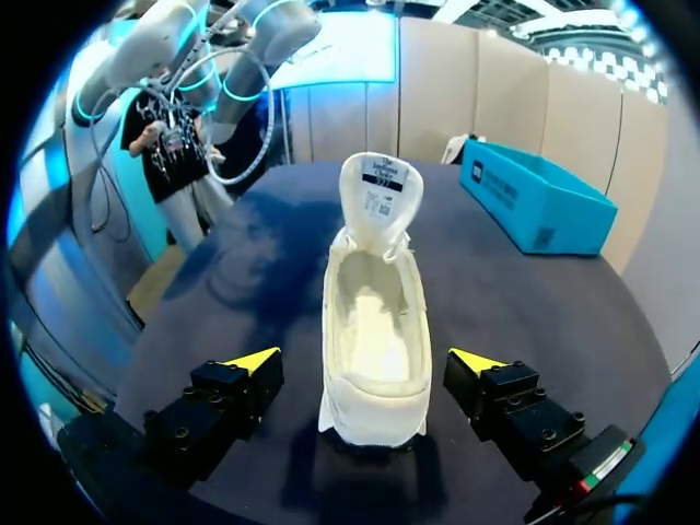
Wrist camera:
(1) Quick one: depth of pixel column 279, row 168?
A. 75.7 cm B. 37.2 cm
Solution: A
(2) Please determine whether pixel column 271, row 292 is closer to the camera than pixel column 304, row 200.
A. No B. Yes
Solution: B
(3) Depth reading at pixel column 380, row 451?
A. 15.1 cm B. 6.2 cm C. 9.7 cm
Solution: A
